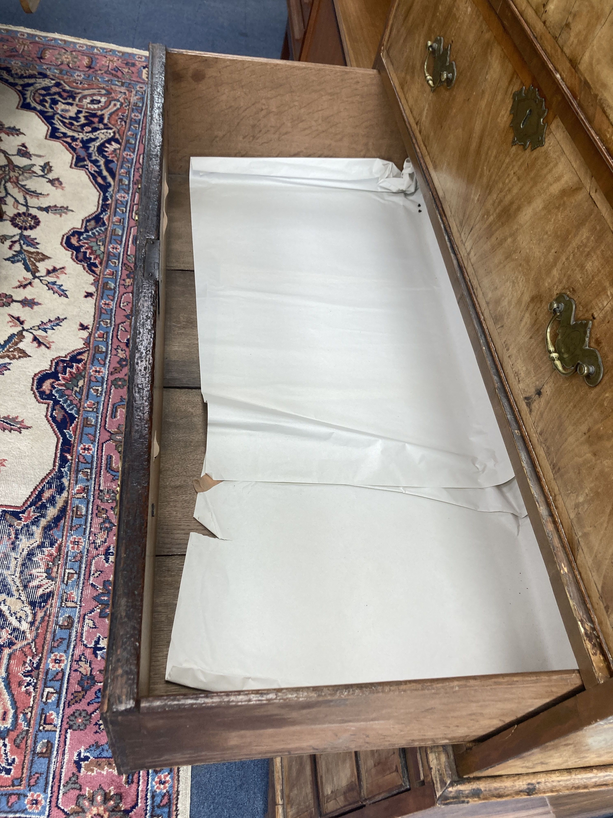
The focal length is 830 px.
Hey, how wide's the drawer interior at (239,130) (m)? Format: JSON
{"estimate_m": 0.905}

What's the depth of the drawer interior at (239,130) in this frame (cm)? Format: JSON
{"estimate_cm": 123.0}

